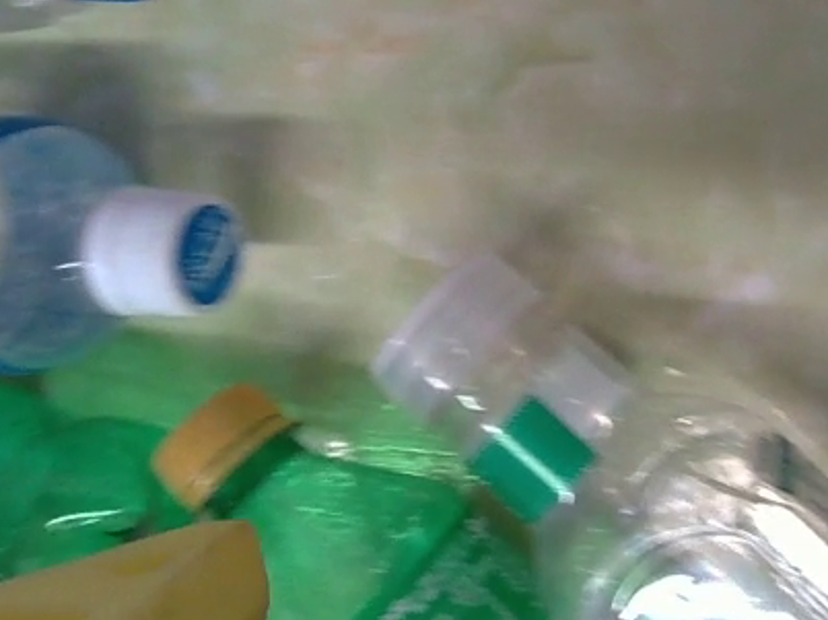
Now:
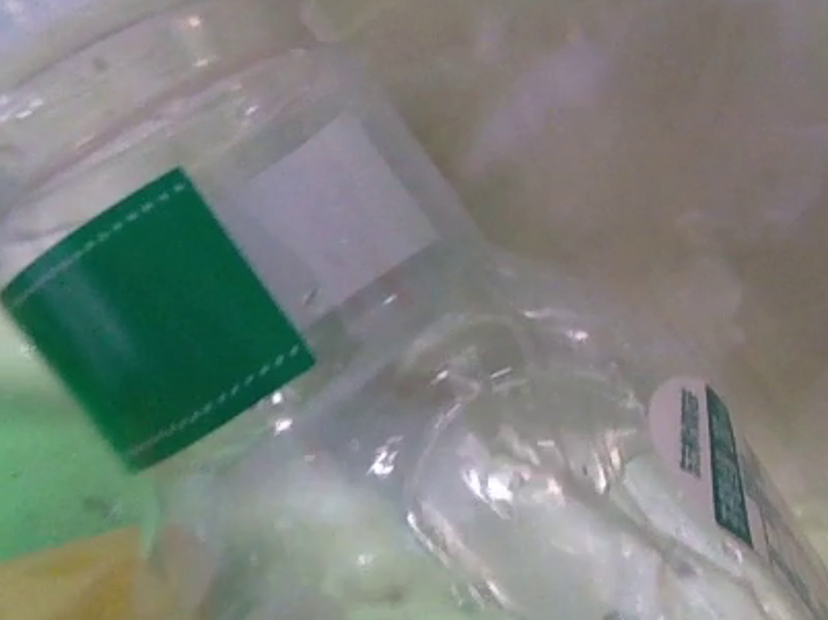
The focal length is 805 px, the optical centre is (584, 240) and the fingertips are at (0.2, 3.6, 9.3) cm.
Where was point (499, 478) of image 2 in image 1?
[684, 482]
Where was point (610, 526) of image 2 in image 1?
[732, 494]
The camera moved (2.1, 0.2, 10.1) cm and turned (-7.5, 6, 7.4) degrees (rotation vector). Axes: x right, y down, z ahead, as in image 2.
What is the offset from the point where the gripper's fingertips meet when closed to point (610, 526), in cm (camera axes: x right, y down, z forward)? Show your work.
Match in image 1: (732, 494)
Lens distortion: small
Without the rotation = (732, 494) rotated by (7.5, -6, -7.4) degrees = (666, 365)
Parallax in y = 365 - 526 = -161 px
Pixels from centre = 365 - 240 = 125 px
Depth = (focal length * move down - pixels from centre * move ahead) / parallax = (805 * 0.2 - 125 * 10.1) / (-161) = (161 - 1262.5) / (-161) = -1101.5 / (-161) = 6.8 cm
Right of the camera = (x - centre x) * depth / focal length = (610 - 584) * 6.8 / 805 = 0.2 cm
Down from the camera = (y - centre y) * depth / focal length = (526 - 240) * 6.8 / 805 = 2.4 cm
From the fingertips = (right, down, depth) - fingertips = (0.2, 2.4, 6.8) - (0.2, 3.6, 9.3) = (0.0, -1.2, -2.5) cm
Between the fingers? no
